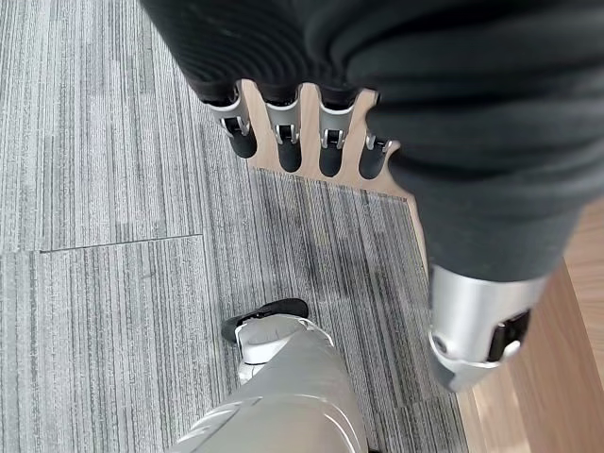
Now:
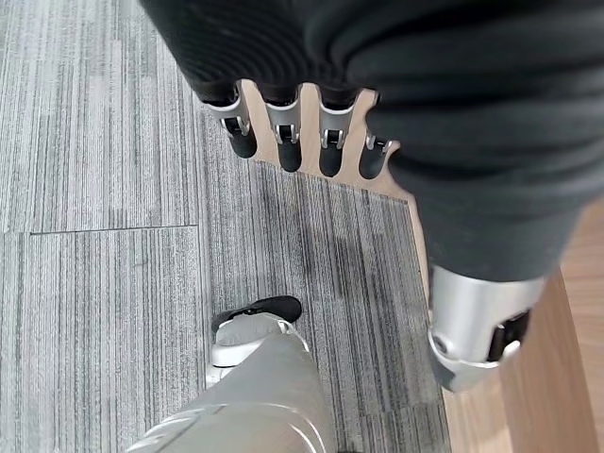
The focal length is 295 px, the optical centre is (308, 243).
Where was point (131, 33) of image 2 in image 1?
[128, 52]
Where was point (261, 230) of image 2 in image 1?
[265, 235]
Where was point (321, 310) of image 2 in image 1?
[327, 310]
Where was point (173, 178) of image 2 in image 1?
[176, 190]
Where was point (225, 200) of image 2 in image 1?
[227, 208]
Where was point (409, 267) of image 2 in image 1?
[412, 263]
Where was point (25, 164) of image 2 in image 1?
[31, 185]
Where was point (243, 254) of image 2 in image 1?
[247, 259]
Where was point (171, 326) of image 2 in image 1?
[181, 334]
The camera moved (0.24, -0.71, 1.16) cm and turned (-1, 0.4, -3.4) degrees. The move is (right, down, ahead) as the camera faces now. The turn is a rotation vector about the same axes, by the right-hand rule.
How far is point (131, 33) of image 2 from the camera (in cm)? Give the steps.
In image 1: (128, 52)
Lens distortion: small
With the camera's turn undone = (128, 52) rotated by (1, -0.4, 3.4) degrees = (135, 33)
Shift in x = 135 - 131 = 4 px, too small to triangulate
Depth: about 67.4 cm
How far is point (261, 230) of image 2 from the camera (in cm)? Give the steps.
In image 1: (265, 235)
Lens distortion: small
With the camera's turn undone = (265, 235) rotated by (1, -0.4, 3.4) degrees = (264, 227)
Shift in x = 264 - 261 = 3 px, too small to triangulate
Depth: about 64.9 cm
